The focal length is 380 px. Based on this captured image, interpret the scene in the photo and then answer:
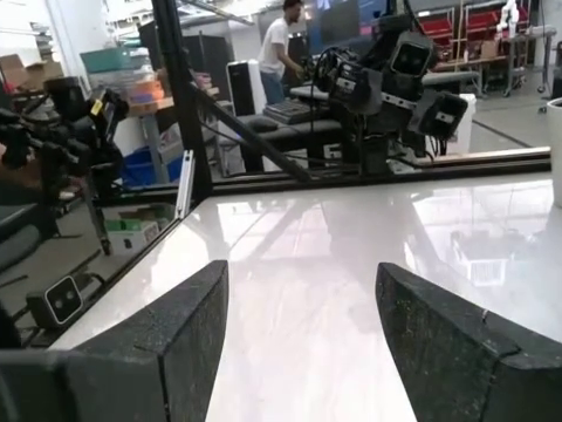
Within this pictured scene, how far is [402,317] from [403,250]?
414 mm

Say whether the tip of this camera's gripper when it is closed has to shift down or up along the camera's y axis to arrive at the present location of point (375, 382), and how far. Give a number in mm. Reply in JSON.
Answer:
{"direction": "down", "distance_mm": 115}

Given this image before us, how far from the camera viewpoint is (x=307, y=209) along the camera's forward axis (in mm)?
648

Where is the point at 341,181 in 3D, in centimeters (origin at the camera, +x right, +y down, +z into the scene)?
(11.6, -5.8, 74.1)

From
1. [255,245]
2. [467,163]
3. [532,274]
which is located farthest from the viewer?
[467,163]

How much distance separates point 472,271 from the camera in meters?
0.42

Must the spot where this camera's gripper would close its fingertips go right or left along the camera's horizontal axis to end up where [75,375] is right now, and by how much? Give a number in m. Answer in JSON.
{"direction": "left", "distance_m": 0.027}

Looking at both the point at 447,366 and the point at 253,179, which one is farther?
the point at 253,179

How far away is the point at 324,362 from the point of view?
0.33m

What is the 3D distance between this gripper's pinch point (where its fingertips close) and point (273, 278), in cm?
35.4

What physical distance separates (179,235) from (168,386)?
57.9cm

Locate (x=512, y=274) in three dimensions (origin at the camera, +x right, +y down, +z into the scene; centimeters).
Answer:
(24.4, 6.7, 40.5)

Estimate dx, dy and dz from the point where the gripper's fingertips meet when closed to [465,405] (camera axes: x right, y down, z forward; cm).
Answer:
(2.6, 1.4, -4.4)

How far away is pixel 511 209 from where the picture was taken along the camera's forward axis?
21.46 inches

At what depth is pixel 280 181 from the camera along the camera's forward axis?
772 mm

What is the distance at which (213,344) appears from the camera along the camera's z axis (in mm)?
87

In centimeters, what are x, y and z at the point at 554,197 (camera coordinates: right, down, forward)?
(39.0, -1.9, 54.9)

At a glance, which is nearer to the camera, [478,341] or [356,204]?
[478,341]

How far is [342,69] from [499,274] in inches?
13.11

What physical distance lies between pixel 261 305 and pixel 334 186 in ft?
1.26

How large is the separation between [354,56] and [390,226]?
0.25 meters

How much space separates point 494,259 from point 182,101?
0.57 metres

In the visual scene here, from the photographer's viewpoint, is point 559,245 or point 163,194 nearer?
point 559,245

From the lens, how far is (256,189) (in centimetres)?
77.3

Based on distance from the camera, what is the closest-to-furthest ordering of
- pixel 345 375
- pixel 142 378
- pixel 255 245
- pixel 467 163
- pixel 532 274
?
pixel 142 378, pixel 345 375, pixel 532 274, pixel 255 245, pixel 467 163

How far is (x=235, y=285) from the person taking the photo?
1.504 feet

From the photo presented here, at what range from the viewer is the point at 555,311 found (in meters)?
0.34
